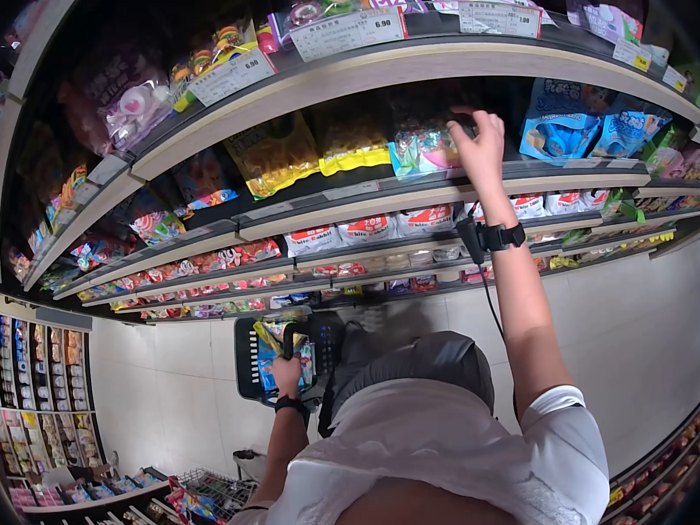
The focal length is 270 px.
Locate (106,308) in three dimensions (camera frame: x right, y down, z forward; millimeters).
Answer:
(-1697, 309, 1282)

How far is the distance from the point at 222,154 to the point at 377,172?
1.119 feet

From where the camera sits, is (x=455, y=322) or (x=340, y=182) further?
(x=455, y=322)

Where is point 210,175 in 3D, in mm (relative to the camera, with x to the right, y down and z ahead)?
(-293, -185, 492)

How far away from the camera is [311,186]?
49.1cm

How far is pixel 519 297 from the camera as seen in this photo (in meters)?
0.32

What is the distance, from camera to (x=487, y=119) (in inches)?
11.72

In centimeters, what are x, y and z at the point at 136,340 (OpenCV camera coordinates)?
(-194.1, 70.0, 180.6)

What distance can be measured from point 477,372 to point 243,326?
0.99m

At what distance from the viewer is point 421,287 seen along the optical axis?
1241 millimetres

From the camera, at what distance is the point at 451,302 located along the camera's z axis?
1325 millimetres

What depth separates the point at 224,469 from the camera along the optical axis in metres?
1.36

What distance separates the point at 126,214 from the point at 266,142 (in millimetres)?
423

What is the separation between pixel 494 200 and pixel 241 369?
112.5 cm

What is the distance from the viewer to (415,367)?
1.385 feet

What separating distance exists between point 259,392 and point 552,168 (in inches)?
52.73

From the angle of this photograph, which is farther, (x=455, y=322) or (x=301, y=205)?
(x=455, y=322)

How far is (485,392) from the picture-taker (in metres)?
0.39

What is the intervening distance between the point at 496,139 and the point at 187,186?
605 millimetres

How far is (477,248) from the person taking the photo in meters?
0.38
